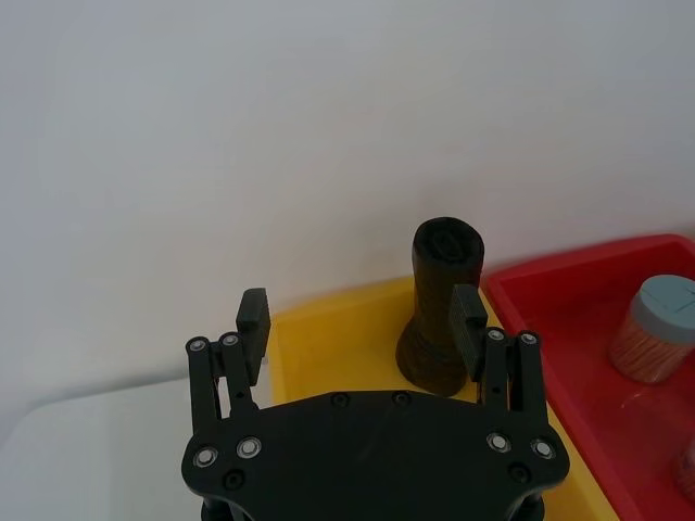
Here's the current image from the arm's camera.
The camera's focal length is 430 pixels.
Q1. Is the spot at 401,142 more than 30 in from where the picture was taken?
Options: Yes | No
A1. No

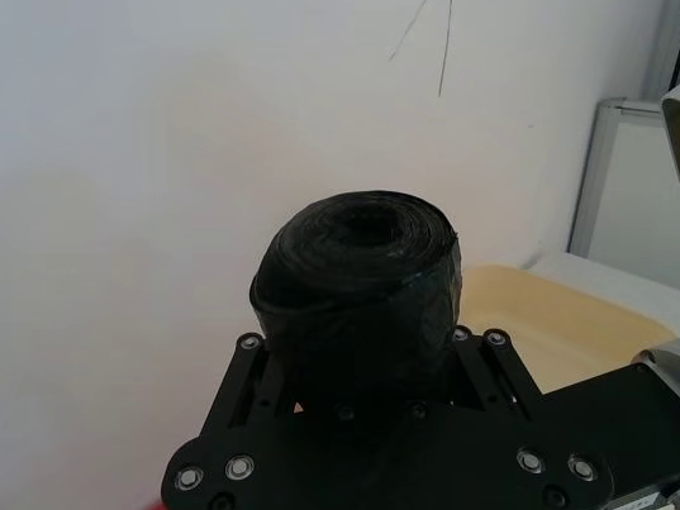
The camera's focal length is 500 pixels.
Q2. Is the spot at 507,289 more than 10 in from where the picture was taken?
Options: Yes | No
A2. Yes

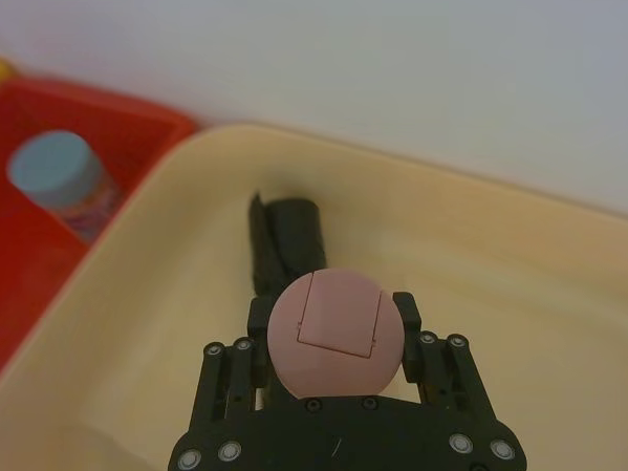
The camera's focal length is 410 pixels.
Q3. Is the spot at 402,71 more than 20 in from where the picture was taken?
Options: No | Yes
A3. No

